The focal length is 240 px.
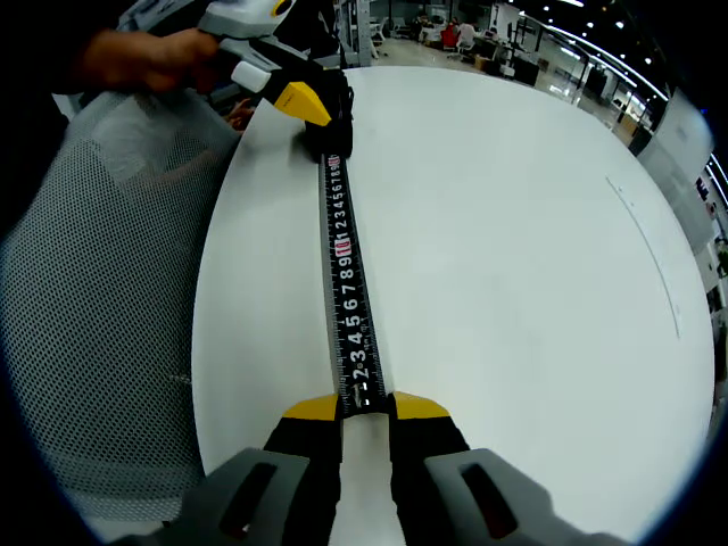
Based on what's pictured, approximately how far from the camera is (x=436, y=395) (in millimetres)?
125

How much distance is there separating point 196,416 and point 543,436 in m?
0.241

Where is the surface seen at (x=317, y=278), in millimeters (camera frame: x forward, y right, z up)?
(161, -34, 2)

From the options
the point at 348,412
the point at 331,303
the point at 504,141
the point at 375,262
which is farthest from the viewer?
the point at 504,141

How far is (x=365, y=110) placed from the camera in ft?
0.891

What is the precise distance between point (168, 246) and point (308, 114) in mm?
171

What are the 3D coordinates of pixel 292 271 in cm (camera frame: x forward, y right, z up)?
(16.4, -5.3, 0.7)

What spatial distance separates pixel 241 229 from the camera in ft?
0.607

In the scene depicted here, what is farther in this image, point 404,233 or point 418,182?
point 418,182

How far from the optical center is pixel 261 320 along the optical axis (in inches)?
5.88

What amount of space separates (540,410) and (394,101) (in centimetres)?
40.3

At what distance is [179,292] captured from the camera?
0.550ft

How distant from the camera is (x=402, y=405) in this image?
0.093 m

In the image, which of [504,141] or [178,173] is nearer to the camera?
[178,173]

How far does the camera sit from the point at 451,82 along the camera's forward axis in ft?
1.147

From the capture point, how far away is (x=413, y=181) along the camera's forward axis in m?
0.200

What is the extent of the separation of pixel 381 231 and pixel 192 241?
18.8cm

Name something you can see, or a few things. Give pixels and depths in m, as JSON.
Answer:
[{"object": "blade", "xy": [347, 283], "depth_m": 0.141}, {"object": "case", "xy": [334, 138], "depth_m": 0.192}]
